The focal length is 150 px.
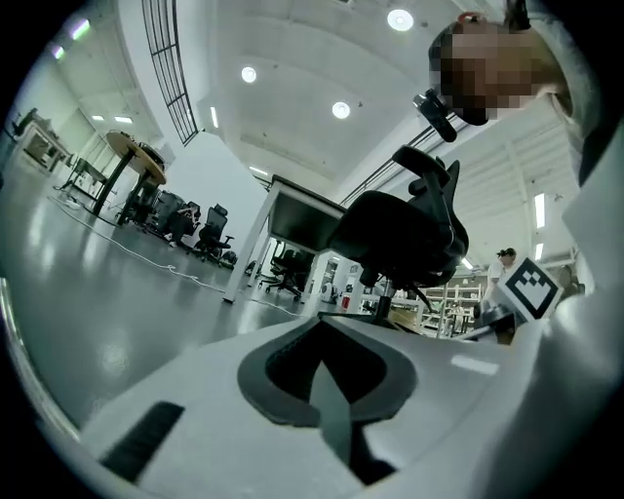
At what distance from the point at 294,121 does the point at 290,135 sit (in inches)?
30.23

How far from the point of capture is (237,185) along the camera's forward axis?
358.7 cm

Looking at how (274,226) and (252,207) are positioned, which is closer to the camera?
(274,226)

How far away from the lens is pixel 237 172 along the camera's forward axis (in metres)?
3.632

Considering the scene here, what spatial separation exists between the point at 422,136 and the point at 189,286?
13.813 ft

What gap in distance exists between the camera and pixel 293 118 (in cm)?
463.9

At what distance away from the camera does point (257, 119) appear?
485.7 cm

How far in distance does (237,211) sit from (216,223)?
3.359 ft

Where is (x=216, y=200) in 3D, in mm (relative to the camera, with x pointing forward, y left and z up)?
(3301, 2524, 1229)

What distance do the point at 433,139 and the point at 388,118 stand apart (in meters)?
3.368

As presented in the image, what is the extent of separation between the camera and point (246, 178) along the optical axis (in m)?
3.717

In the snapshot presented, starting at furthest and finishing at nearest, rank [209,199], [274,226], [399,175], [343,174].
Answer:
[343,174] > [209,199] > [399,175] > [274,226]

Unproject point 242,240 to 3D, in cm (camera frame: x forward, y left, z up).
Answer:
(348.7, 182.6, 19.1)

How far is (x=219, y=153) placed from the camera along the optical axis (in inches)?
136.99

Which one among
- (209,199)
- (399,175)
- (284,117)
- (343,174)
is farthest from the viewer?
(343,174)

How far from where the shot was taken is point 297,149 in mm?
6075

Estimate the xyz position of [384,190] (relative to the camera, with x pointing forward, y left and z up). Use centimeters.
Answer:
(271.3, -140.9, 116.2)

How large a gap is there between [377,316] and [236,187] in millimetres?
4293

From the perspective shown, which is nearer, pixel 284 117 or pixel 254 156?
pixel 284 117

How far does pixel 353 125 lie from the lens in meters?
4.354

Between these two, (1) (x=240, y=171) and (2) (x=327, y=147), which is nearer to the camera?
(1) (x=240, y=171)

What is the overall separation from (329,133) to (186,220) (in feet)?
18.618

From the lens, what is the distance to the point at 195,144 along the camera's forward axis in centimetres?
318.4
